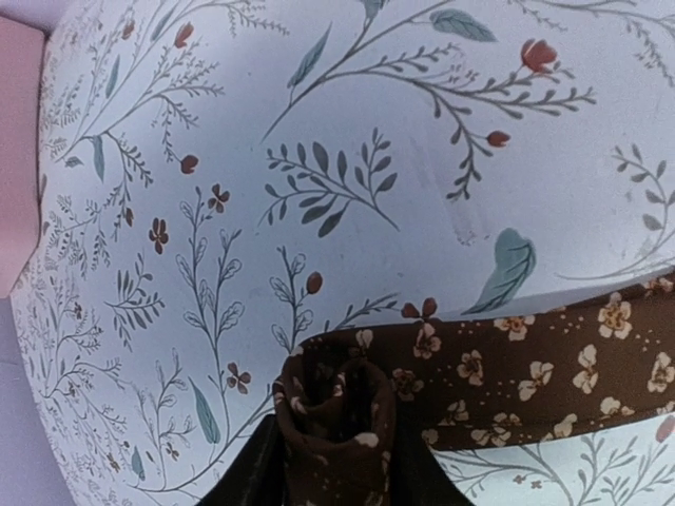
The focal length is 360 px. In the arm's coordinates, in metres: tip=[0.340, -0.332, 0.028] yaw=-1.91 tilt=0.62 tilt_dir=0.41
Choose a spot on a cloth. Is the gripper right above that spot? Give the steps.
Cloth: at (582, 368)
Spot straight below the gripper: (335, 429)
Gap right in the image ≈ 0.066 m
Gap up in the image ≈ 0.019 m
Image right, in the arm's axes = (cos(yaw), sin(yaw)) = (cos(-1.91), sin(-1.91)) = (-0.333, -0.943)
Image up, in the arm's axes = (-sin(yaw), cos(yaw)) = (0.943, -0.333)
Move = gap right · image right + gap up · image up = 0.066 · (-0.333, -0.943) + 0.019 · (0.943, -0.333) = (-0.004, -0.069) m
New position = tip + move = (0.340, -0.332) + (-0.004, -0.069) = (0.336, -0.401) m
Distance to move = √((-0.004)² + (-0.069)²) = 0.069 m
Lined up (within 0.02 m)? 0.069 ≥ 0.02, so no
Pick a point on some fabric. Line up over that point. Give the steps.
Fabric: at (197, 199)
Spot straight below the gripper: (335, 429)
Gap right in the image ≈ -0.078 m
Gap up in the image ≈ 0.073 m
Image right, in the arm's axes = (cos(yaw), sin(yaw)) = (cos(-1.91), sin(-1.91)) = (-0.333, -0.943)
Image up, in the arm's axes = (-sin(yaw), cos(yaw)) = (0.943, -0.333)
Move = gap right · image right + gap up · image up = -0.078 · (-0.333, -0.943) + 0.073 · (0.943, -0.333) = (0.095, 0.049) m
New position = tip + move = (0.340, -0.332) + (0.095, 0.049) = (0.435, -0.283) m
Distance to move = √(0.095² + 0.049²) = 0.107 m
Lined up to begin with (within 0.02 m)? 0.107 ≥ 0.02, so no
